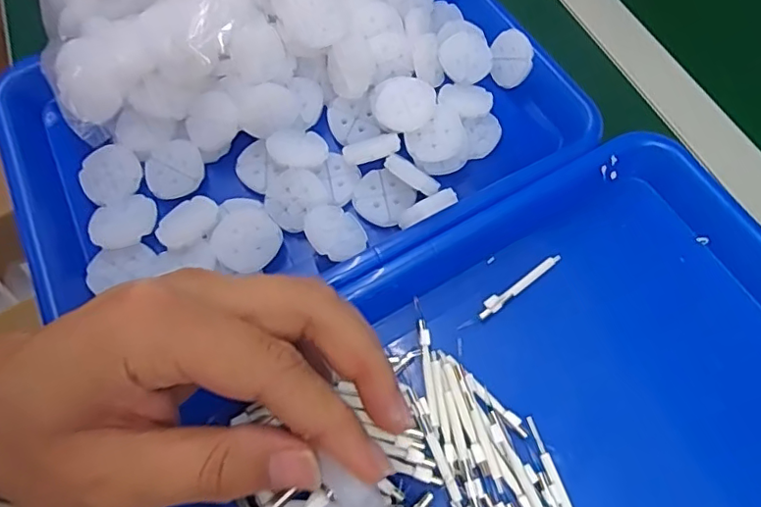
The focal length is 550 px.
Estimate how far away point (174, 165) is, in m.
0.341
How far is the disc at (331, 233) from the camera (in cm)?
31.9
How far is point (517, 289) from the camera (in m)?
0.311
